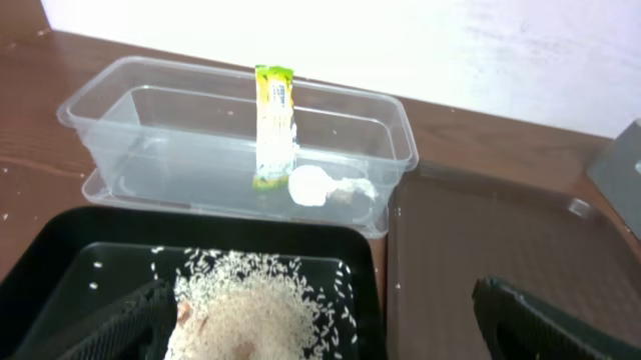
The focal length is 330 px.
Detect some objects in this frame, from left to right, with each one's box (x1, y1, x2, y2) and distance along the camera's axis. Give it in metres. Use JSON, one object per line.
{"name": "black plastic tray", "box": [0, 207, 387, 359], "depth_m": 0.286}
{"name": "clear plastic container", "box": [57, 57, 418, 228], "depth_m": 0.282}
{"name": "pile of white rice", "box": [165, 249, 335, 360], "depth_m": 0.273}
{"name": "yellow snack packet", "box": [252, 65, 297, 190], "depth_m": 0.354}
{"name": "white plastic spoon", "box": [288, 165, 379, 207], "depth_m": 0.322}
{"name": "brown tray", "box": [387, 163, 641, 360], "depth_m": 0.384}

